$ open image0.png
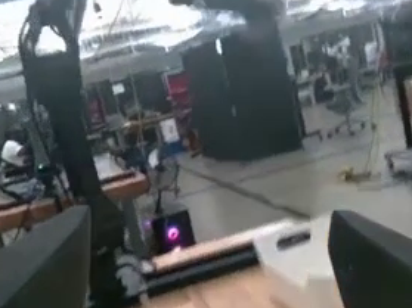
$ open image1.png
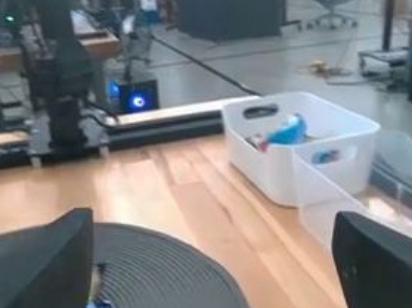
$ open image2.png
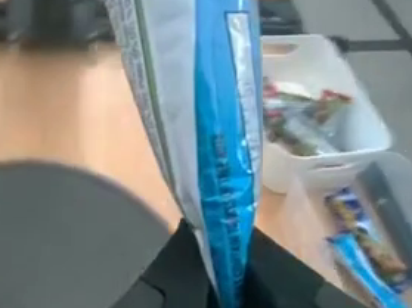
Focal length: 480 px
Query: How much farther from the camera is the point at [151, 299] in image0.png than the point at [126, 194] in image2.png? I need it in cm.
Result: 23.8 cm
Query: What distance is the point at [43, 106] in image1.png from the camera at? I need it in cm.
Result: about 73.7 cm
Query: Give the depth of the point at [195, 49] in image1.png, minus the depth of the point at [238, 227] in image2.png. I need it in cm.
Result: 505.1 cm
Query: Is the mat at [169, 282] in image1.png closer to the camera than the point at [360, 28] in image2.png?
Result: yes
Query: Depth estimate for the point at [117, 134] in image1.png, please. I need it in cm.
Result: about 79.0 cm
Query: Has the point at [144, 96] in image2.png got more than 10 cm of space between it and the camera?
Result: no
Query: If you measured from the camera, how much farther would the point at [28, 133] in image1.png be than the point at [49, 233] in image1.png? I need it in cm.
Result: about 73.2 cm
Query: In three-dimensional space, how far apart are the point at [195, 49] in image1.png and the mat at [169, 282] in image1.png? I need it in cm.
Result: about 485.2 cm
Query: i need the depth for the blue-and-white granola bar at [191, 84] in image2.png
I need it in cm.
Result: about 7.5 cm
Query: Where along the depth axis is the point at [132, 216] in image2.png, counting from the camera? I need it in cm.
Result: about 51.4 cm
